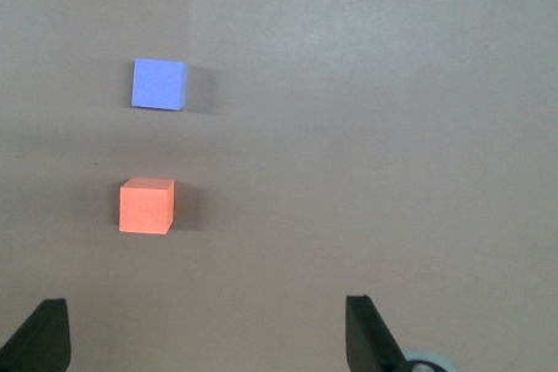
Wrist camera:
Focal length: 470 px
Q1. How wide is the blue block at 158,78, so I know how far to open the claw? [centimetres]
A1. 6

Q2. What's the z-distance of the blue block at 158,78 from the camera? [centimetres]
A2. 59

